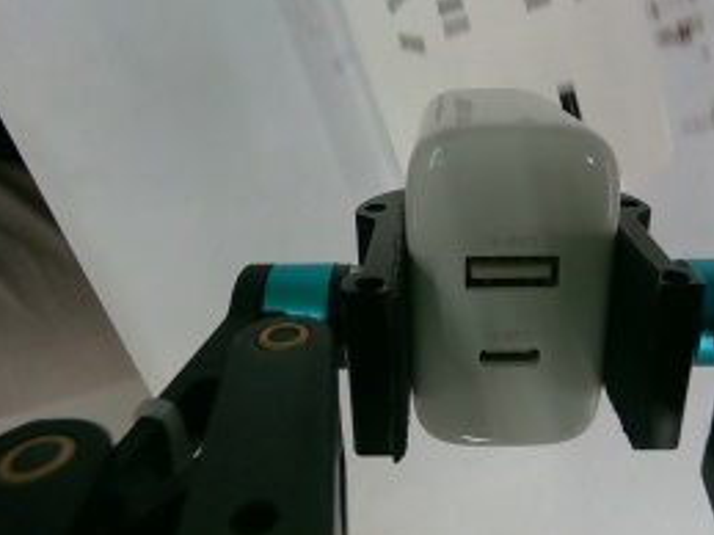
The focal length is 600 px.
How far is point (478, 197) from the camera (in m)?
0.089
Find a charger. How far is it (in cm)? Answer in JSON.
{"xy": [514, 177], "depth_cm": 8.8}
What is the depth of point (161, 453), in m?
0.067
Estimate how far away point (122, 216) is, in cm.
22.4
